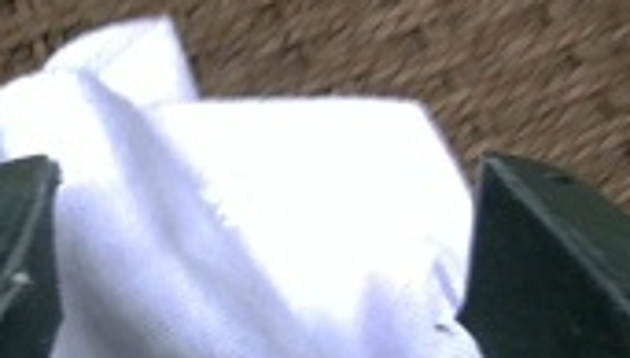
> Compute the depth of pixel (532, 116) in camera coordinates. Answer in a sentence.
It's 18.2 cm away.
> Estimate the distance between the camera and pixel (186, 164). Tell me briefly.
Close to 13.4 cm.
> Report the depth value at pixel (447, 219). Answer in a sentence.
The depth is 15.2 cm.
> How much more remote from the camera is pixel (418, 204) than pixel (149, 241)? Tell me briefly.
Roughly 5.3 cm farther from the camera.
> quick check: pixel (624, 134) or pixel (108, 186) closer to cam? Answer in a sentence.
I'd say pixel (108, 186).
